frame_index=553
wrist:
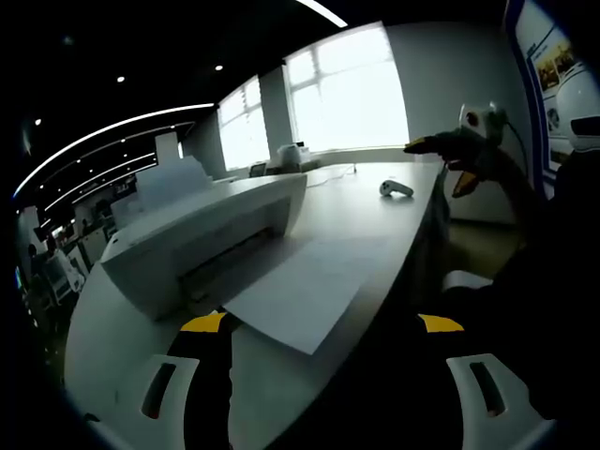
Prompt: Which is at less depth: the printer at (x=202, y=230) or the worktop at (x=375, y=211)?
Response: The printer is closer to the camera.

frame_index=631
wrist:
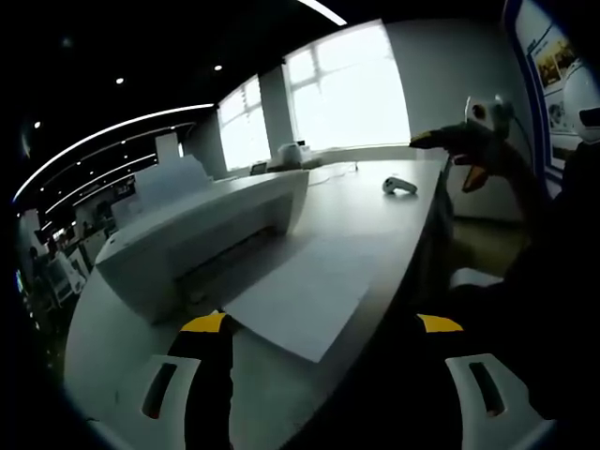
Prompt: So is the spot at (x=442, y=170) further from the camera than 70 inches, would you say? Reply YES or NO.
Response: NO

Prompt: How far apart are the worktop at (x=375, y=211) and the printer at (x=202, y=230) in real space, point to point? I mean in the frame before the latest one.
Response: Around 18.2 inches, point to point.

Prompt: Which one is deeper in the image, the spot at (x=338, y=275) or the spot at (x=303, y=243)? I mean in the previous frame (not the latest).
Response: The more distant is the spot at (x=303, y=243).

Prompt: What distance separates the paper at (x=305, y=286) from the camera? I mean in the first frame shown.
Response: It's roughly 9.4 inches from the lens.

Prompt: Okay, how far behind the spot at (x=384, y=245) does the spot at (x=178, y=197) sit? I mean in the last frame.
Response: Something like 3.5 inches.

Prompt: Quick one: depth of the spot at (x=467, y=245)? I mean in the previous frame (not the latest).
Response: Depth: 58.2 inches.

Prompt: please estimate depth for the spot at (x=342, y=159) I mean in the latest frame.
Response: The depth is 103.2 inches.

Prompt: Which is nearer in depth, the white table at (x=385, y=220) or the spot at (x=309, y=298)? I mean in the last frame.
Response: It's the spot at (x=309, y=298).

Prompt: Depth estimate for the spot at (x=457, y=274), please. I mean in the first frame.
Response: The camera is 13.7 inches from the spot at (x=457, y=274).

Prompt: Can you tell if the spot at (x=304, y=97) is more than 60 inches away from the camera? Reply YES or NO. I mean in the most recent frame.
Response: YES

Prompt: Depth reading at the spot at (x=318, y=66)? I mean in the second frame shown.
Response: I'd estimate 84.8 inches.

